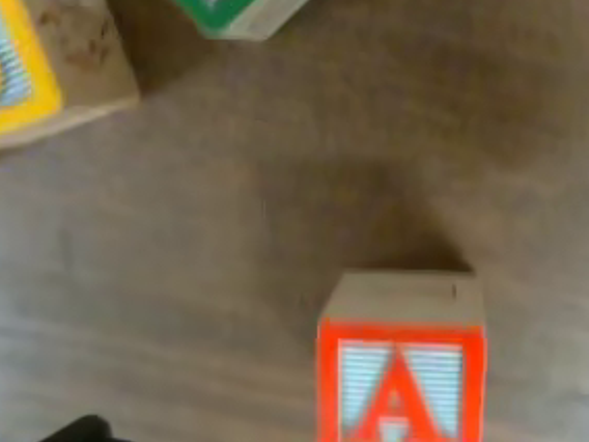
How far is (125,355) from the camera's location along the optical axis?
6.55 inches

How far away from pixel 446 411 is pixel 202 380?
6.6 cm

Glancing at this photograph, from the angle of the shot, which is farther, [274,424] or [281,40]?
[274,424]

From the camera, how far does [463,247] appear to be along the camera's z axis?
14.2cm

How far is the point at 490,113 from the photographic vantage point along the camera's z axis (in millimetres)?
134

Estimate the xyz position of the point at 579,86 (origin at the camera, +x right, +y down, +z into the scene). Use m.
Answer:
(0.057, -0.027, 0.129)

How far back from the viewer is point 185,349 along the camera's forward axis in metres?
0.16

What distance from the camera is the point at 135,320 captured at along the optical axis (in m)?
0.16

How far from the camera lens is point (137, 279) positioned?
0.16 meters

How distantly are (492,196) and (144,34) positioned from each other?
8.1cm

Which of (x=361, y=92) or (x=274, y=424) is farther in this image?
(x=274, y=424)

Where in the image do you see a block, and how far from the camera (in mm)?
(401, 397), 120 mm

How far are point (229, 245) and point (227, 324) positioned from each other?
0.02 m

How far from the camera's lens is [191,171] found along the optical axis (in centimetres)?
15.2

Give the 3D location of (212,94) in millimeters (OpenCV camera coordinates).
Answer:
(-17, -27, 147)

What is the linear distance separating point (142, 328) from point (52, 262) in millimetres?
26

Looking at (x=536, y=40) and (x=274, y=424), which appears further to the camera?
(x=274, y=424)

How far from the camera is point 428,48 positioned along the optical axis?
134 mm
